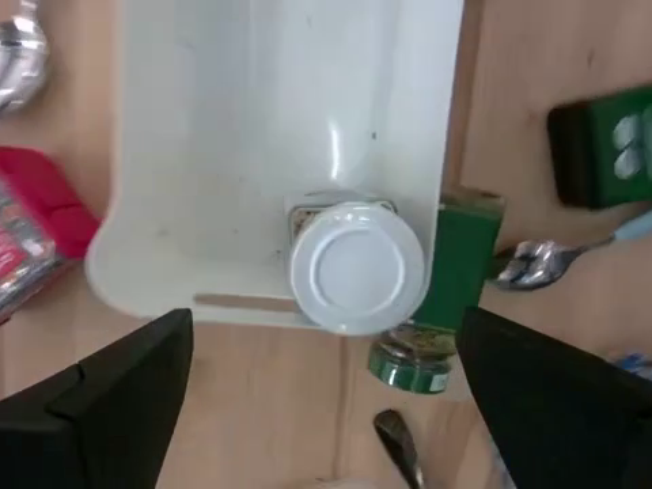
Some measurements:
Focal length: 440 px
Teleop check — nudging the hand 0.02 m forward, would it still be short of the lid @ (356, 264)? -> yep
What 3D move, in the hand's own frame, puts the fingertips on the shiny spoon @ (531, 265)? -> right 0.127 m, down 0.038 m, forward 0.132 m
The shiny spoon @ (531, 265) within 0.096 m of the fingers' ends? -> nope
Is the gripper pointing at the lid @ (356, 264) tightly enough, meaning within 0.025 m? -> yep
